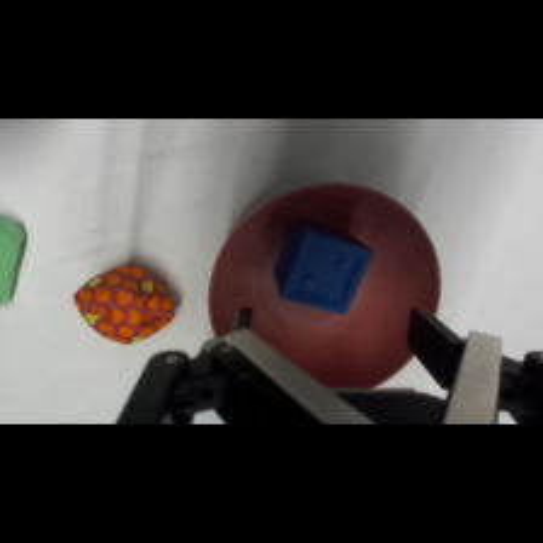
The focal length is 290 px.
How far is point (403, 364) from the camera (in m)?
0.238
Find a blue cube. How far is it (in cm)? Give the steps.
Location: (321, 270)
Endpoints: (306, 305), (335, 233)
Size in pixels = √((335 − 306)² + (305 − 233)²) = 78 px
Physical size ≈ 5.9 cm
Distance from the camera = focal length × physical size / size in pixels = 290 × 5.9 / 78 = 21.9 cm
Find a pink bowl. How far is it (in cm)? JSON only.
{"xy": [401, 260], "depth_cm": 24.2}
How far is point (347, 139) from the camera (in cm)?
24.7
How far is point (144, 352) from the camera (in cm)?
28.8
